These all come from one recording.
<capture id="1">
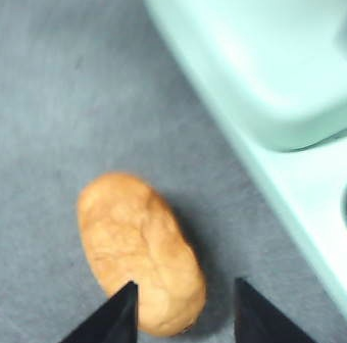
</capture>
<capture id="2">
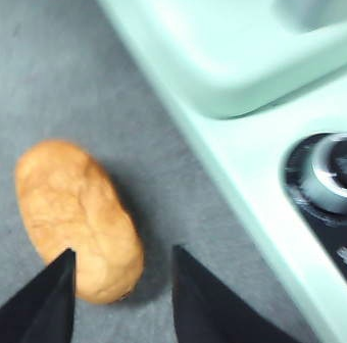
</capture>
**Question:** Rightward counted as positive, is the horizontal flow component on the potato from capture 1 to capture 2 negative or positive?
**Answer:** negative

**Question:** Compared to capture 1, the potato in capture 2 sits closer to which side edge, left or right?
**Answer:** left

